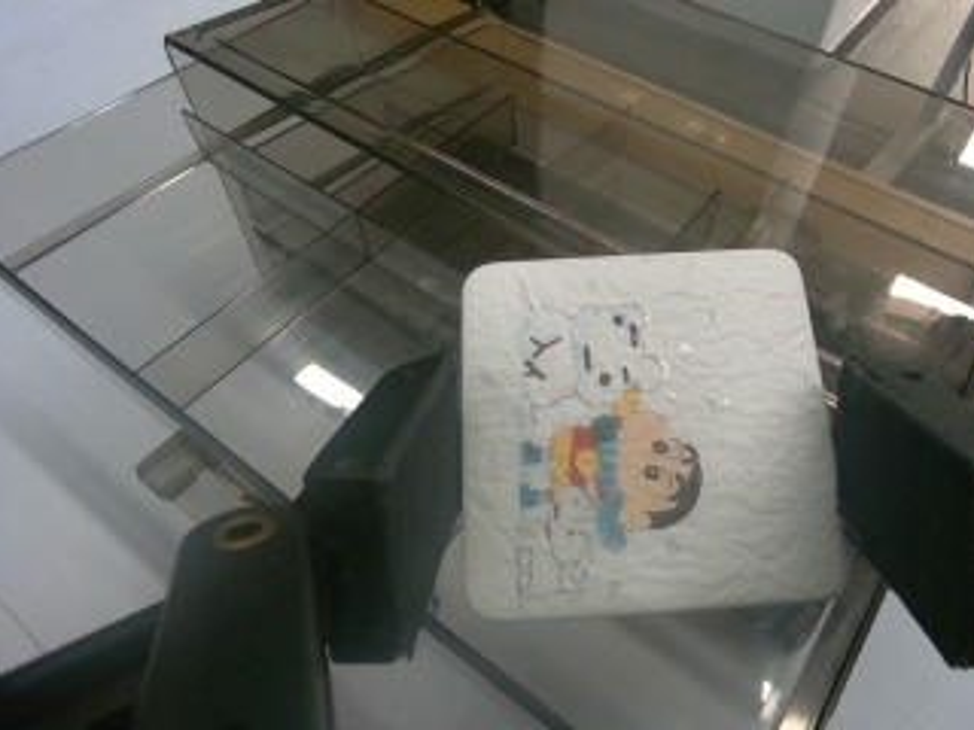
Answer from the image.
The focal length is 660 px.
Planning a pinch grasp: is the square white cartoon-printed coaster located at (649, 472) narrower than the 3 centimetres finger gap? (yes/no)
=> No.
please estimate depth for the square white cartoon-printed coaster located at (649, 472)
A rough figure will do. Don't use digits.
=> Nine centimetres.
